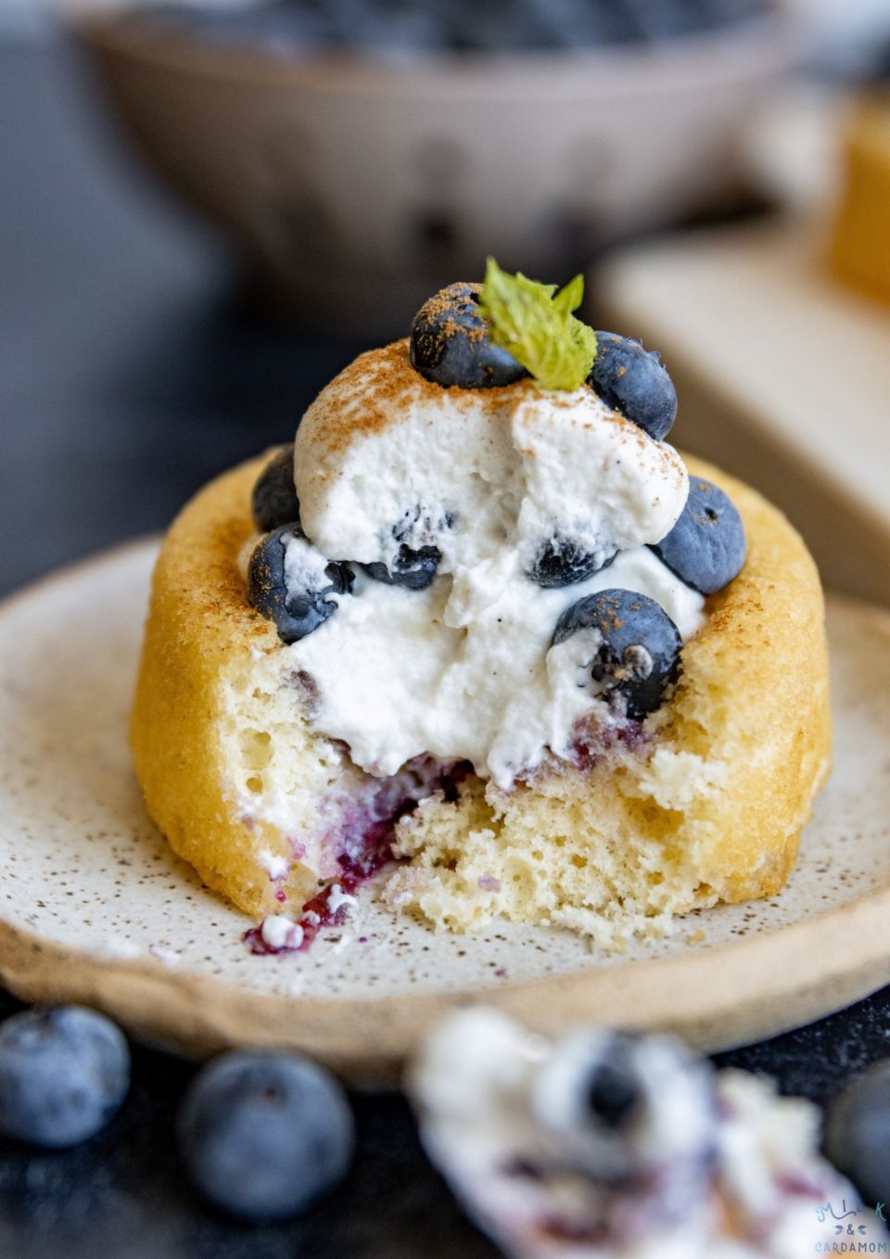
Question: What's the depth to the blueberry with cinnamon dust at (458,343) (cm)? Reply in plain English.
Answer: Seen from the camera, the blueberry with cinnamon dust at (458,343) lies at a depth of 25.9 cm.

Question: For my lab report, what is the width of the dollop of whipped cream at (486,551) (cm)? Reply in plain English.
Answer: In reality, the dollop of whipped cream at (486,551) is 4.7 cm wide.

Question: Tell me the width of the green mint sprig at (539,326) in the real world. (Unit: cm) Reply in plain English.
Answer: The width of the green mint sprig at (539,326) is 1.1 cm.

